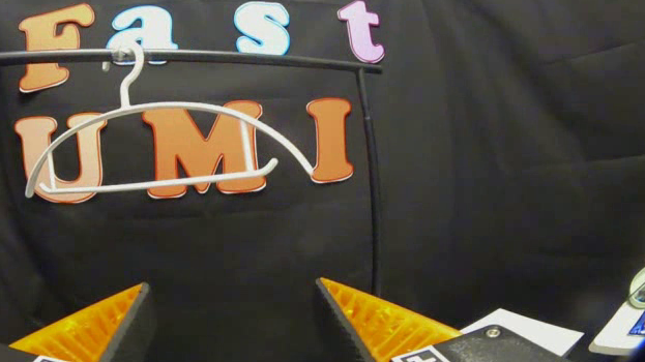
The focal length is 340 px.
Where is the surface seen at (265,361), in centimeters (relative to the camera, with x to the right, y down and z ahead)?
(-16.2, 83.8, 115.5)

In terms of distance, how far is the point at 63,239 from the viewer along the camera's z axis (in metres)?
0.838

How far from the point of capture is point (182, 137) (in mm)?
992

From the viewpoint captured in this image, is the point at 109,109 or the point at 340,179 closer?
the point at 109,109

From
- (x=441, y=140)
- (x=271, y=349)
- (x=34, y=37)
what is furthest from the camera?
(x=441, y=140)

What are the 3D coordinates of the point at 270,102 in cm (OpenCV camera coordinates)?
(-17.4, -30.7, 111.2)

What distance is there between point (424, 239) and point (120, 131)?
130.1 centimetres

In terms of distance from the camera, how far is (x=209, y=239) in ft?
3.365

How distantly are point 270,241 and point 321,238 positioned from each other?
18.4 centimetres

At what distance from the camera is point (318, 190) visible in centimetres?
117.4

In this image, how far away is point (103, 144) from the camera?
0.891 metres

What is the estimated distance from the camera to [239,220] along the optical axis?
1.061 m

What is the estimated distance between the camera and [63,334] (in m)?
0.099

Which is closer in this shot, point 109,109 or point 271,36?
point 109,109

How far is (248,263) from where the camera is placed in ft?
3.551

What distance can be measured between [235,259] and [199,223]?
0.609 feet

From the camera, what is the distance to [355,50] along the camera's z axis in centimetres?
126.5

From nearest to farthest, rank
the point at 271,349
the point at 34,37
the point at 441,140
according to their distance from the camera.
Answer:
the point at 34,37 < the point at 271,349 < the point at 441,140

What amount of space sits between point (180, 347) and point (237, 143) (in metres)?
0.899

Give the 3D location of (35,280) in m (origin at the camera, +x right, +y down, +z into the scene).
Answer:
(-0.984, 0.480, 0.826)

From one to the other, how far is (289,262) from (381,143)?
62.3cm

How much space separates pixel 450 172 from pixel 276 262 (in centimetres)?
89.1
